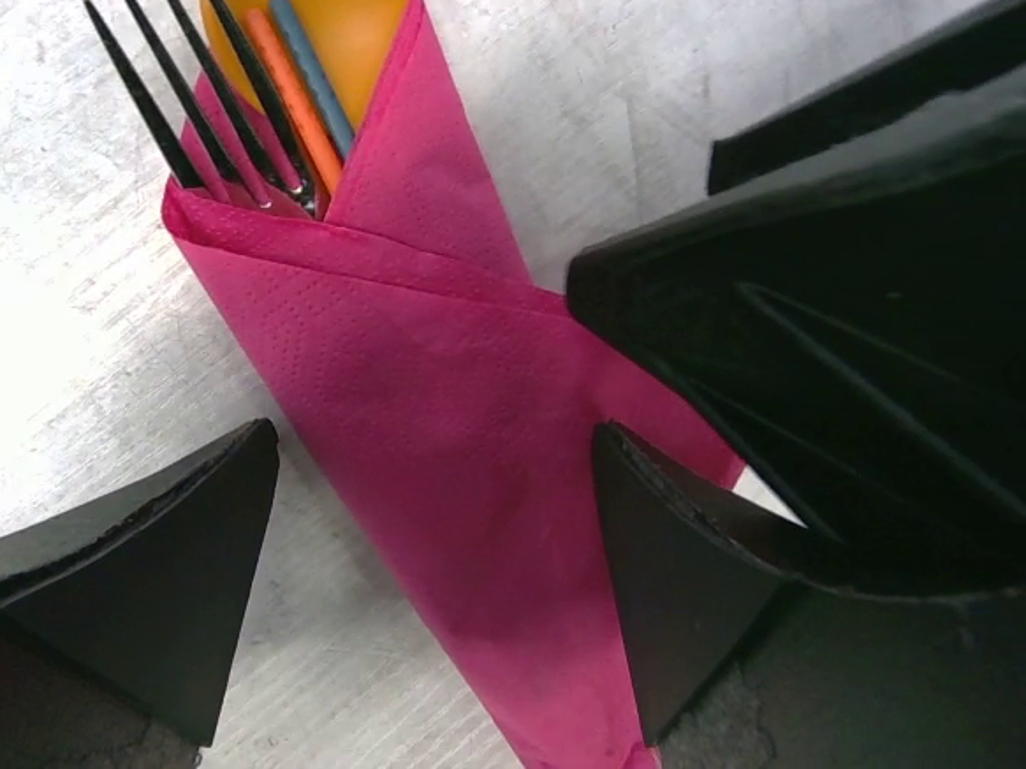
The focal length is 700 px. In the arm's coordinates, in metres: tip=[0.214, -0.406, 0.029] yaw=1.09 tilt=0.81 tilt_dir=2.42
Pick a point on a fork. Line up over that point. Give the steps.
Fork: at (300, 189)
Where the gripper would land: (436, 434)
Offset right in the image ~ -0.028 m
Offset up in the image ~ 0.051 m
Image right, in the arm's axes = (cos(yaw), sin(yaw)) = (cos(1.09), sin(1.09)) = (0.462, 0.887)
Image up, in the arm's axes = (-sin(yaw), cos(yaw)) = (-0.887, 0.462)
Move = offset right * image right + offset up * image up = -0.028 * (0.462, 0.887) + 0.051 * (-0.887, 0.462) = (-0.058, -0.001) m
Goal = tip + move = (0.214, -0.406) + (-0.058, -0.001) = (0.156, -0.407) m
Distance to move = sqrt((-0.058)**2 + (-0.001)**2) = 0.058 m
Lined up already (within 0.02 m)? 0.058 >= 0.02, so no
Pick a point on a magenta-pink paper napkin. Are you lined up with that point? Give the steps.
Magenta-pink paper napkin: at (440, 386)
Where the gripper would land: (436, 434)
Offset right in the image ~ 0.000 m
Offset up in the image ~ 0.011 m
Image right, in the arm's axes = (cos(yaw), sin(yaw)) = (cos(1.09), sin(1.09)) = (0.462, 0.887)
Image up, in the arm's axes = (-sin(yaw), cos(yaw)) = (-0.887, 0.462)
Move = offset right * image right + offset up * image up = 0.000 * (0.462, 0.887) + 0.011 * (-0.887, 0.462) = (-0.010, 0.005) m
Goal = tip + move = (0.214, -0.406) + (-0.010, 0.005) = (0.204, -0.401) m
Distance to move = sqrt((-0.010)**2 + 0.005**2) = 0.011 m
Lined up (within 0.02 m)? 0.011 < 0.02, so yes
